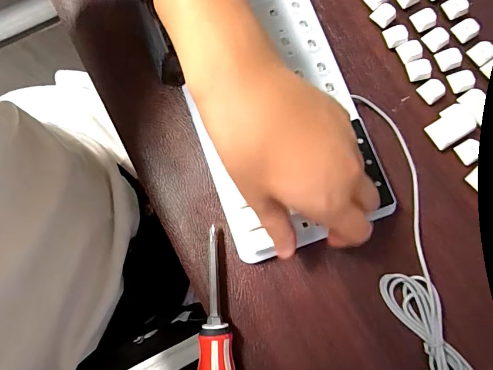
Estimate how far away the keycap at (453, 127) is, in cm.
29.0
